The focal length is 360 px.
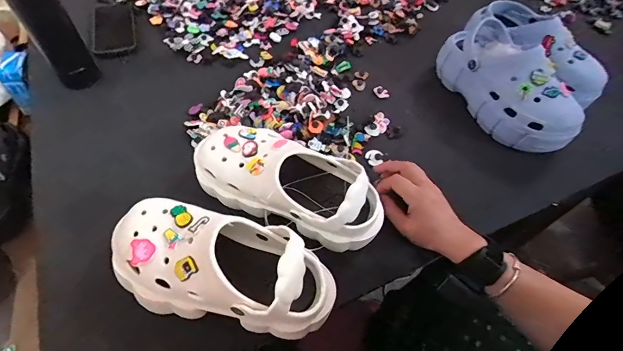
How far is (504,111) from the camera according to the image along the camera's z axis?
55.4cm

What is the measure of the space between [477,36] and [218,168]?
509 mm

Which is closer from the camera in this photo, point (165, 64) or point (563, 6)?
point (165, 64)

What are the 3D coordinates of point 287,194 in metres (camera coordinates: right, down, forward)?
(-0.028, 0.022, 0.413)

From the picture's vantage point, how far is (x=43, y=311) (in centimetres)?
47.5

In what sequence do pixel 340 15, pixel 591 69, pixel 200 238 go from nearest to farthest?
pixel 200 238, pixel 591 69, pixel 340 15

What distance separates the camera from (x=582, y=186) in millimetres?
597

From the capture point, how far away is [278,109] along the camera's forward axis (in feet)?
1.918

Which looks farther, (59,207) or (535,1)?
(535,1)

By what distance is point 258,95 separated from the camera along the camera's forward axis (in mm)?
604

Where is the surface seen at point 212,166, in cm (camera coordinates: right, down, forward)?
(-13.0, -1.2, 46.6)

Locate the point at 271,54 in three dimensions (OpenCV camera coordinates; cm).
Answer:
(-7.8, -23.4, 68.8)

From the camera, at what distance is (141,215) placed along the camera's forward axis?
0.414m

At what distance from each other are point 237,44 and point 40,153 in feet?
1.271

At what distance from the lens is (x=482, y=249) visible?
1.474 ft

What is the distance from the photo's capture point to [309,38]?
716 millimetres

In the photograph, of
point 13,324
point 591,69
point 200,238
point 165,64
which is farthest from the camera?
point 165,64

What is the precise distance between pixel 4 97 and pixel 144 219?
525mm

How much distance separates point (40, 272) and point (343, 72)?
22.48 inches

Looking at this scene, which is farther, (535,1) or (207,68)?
(535,1)

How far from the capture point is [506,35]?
0.613m

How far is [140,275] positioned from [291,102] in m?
0.342

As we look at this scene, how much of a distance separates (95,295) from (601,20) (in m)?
1.127
